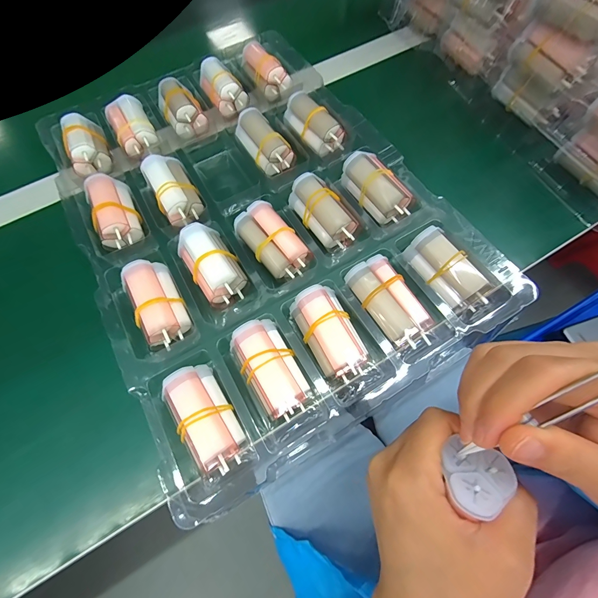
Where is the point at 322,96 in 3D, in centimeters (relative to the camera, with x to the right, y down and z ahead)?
(2.4, -20.7, 30.7)

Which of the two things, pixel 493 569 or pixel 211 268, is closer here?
pixel 493 569

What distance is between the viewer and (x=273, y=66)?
313 millimetres

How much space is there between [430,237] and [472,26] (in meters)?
0.261

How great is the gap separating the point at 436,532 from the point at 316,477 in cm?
22.1

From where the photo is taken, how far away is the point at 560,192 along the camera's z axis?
277 millimetres

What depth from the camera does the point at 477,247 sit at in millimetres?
233

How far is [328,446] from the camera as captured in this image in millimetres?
352

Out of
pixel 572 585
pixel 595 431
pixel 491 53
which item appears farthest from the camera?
pixel 491 53

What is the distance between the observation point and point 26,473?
2.711 feet

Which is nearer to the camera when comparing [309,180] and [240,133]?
[309,180]

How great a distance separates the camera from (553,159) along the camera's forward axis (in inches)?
11.37

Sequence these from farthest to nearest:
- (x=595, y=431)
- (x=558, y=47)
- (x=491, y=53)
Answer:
(x=491, y=53) → (x=558, y=47) → (x=595, y=431)

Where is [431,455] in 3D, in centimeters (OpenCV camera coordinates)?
(6.7, 7.9, 15.2)

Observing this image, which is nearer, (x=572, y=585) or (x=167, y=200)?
(x=572, y=585)

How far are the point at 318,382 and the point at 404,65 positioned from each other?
1.303 feet

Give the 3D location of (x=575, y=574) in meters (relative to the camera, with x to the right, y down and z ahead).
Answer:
(0.151, 0.151, 0.165)

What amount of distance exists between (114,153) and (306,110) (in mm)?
196

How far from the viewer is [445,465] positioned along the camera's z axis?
0.500 ft

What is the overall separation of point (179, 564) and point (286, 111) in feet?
2.862

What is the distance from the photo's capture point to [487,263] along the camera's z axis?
0.228 m

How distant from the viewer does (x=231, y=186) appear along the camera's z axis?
0.296 m

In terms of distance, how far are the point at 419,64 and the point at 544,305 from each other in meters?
0.972
